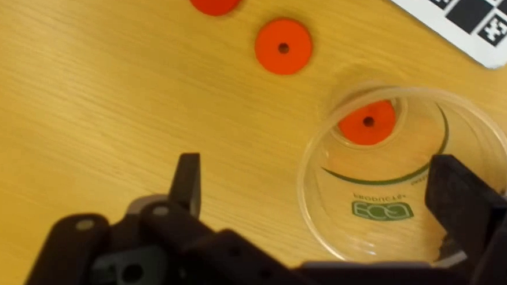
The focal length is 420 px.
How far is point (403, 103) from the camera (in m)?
0.288
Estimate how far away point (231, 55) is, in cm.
29.0
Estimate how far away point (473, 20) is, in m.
0.258
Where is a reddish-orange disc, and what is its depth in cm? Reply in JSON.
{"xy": [366, 125], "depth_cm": 27.7}
